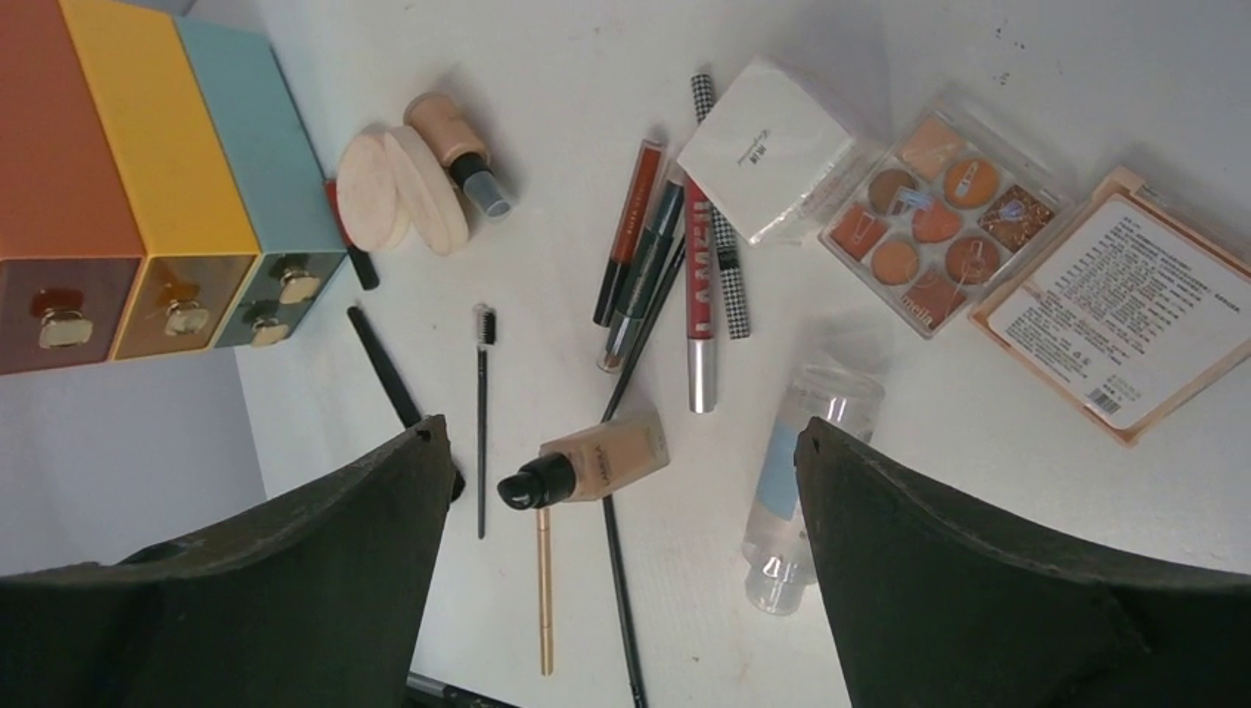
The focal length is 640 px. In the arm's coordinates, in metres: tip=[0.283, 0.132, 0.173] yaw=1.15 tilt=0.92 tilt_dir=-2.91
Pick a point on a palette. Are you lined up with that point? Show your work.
Palette: pixel (946, 208)
Where the gripper would land, going straight down: (866, 329)
Offset right in the image ≈ 0.030 m
Offset up in the image ≈ 0.052 m
Image right, in the arm's axes = (cos(yaw), sin(yaw)) = (cos(1.15), sin(1.15)) = (0.408, 0.913)
Image up, in the arm's axes = (-sin(yaw), cos(yaw)) = (-0.913, 0.408)
Move = offset right × image right + offset up × image up = 0.030 × (0.408, 0.913) + 0.052 × (-0.913, 0.408) = (-0.035, 0.049) m
New position = tip + move = (0.283, 0.132) + (-0.035, 0.049) = (0.248, 0.181) m
Length of the move = √((-0.035)² + 0.049²) = 0.060 m
Lined up (within 0.02 m)? 0.060 ≥ 0.02, so no
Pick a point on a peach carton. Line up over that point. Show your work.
Peach carton: pixel (1129, 310)
Where the gripper would land, going straight down: (866, 329)
Offset right in the image ≈ 0.091 m
Offset up in the image ≈ 0.018 m
Image right, in the arm's axes = (cos(yaw), sin(yaw)) = (cos(1.15), sin(1.15)) = (0.408, 0.913)
Image up, in the arm's axes = (-sin(yaw), cos(yaw)) = (-0.913, 0.408)
Move = offset right × image right + offset up × image up = 0.091 × (0.408, 0.913) + 0.018 × (-0.913, 0.408) = (0.021, 0.090) m
New position = tip + move = (0.283, 0.132) + (0.021, 0.090) = (0.304, 0.222) m
Length of the move = √(0.021² + 0.090²) = 0.092 m
Lined up before the move (within 0.02 m)? 0.092 ≥ 0.02, so no
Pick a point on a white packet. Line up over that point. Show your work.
White packet: pixel (767, 146)
Where the gripper would land, going straight down: (866, 329)
Offset right in the image ≈ -0.028 m
Offset up in the image ≈ 0.075 m
Image right, in the arm's axes = (cos(yaw), sin(yaw)) = (cos(1.15), sin(1.15)) = (0.408, 0.913)
Image up, in the arm's axes = (-sin(yaw), cos(yaw)) = (-0.913, 0.408)
Move = offset right × image right + offset up × image up = -0.028 × (0.408, 0.913) + 0.075 × (-0.913, 0.408) = (-0.080, 0.005) m
New position = tip + move = (0.283, 0.132) + (-0.080, 0.005) = (0.203, 0.137) m
Length of the move = √((-0.080)² + 0.005²) = 0.080 m
Lined up before the move (within 0.02 m)? 0.080 ≥ 0.02, so no
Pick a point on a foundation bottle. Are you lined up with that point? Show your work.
Foundation bottle: pixel (599, 462)
Where the gripper would land, going straight down: (866, 329)
Offset right in the image ≈ -0.107 m
Offset up in the image ≈ -0.071 m
Image right, in the arm's axes = (cos(yaw), sin(yaw)) = (cos(1.15), sin(1.15)) = (0.408, 0.913)
Image up, in the arm's axes = (-sin(yaw), cos(yaw)) = (-0.913, 0.408)
Move = offset right × image right + offset up × image up = -0.107 × (0.408, 0.913) + (-0.071) × (-0.913, 0.408) = (0.021, -0.127) m
New position = tip + move = (0.283, 0.132) + (0.021, -0.127) = (0.304, 0.005) m
Length of the move = √(0.021² + (-0.127)²) = 0.129 m
Lined up (within 0.02 m)? 0.129 ≥ 0.02, so no
